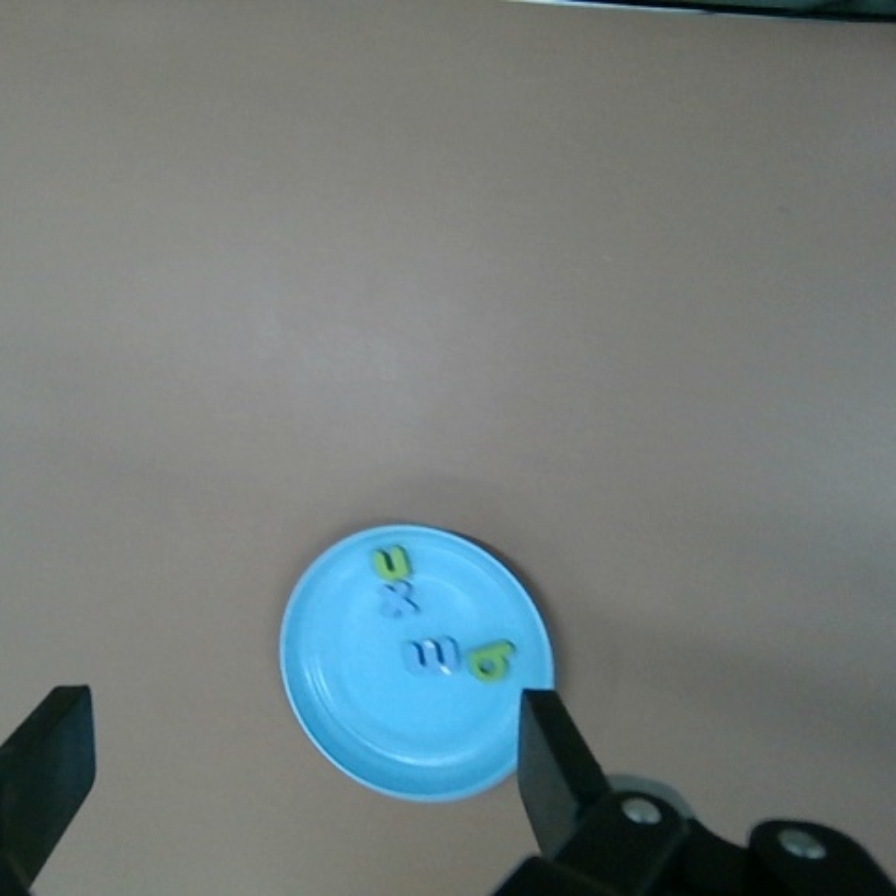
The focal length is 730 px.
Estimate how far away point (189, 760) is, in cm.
60.5
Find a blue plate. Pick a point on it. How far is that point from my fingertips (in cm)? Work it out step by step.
Where the fingertips would meet: at (305, 729), depth ~ 16.4 cm
Blue plate: at (413, 643), depth ~ 53.5 cm
Ahead = object depth - fingertip depth = 53.5 - 16.4 = 37.1 cm
Right of the fingertips ~ 5.6 cm
Down from the fingertips ~ 7.6 cm
Straight-line distance = sqrt(ahead**2 + right**2 + down**2) = sqrt(37.1**2 + 5.6**2 + 7.6**2) = 38.3 cm
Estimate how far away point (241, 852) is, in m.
0.594
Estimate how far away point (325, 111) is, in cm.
55.4
